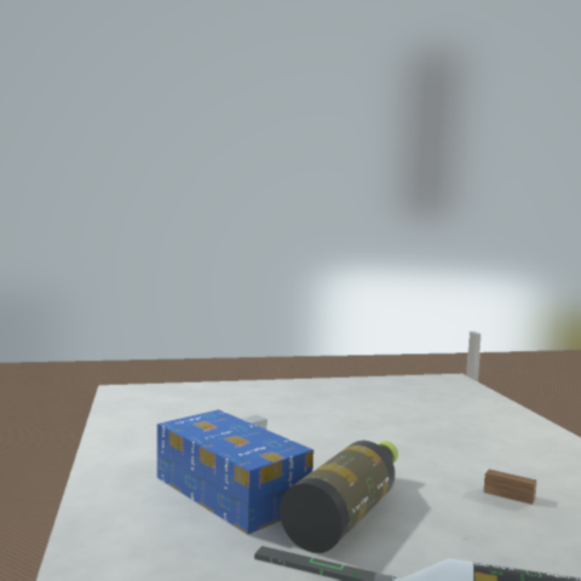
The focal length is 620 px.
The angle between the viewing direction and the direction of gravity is 83°.
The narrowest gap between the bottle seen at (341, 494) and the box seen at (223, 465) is 7 mm.
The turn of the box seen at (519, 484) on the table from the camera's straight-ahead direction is 58°.
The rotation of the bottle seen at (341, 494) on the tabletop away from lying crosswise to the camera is 59°.
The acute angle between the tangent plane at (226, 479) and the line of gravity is 0°.
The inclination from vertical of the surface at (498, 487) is 0°.
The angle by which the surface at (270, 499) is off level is 90°.
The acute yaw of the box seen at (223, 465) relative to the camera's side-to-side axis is 48°.
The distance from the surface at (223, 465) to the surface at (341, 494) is 133 mm.
